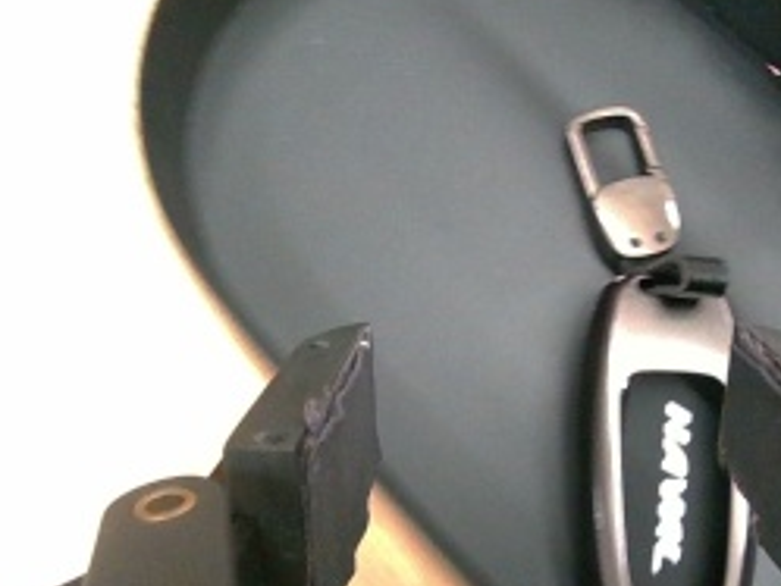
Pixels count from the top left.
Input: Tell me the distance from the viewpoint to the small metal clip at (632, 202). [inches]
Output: 6.8in.
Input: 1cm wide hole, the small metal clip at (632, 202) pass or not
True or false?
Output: False.
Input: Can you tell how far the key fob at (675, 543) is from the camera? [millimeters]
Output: 141mm.
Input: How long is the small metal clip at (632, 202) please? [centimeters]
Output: 4.1cm.
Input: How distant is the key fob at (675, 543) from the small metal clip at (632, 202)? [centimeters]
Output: 8.3cm.
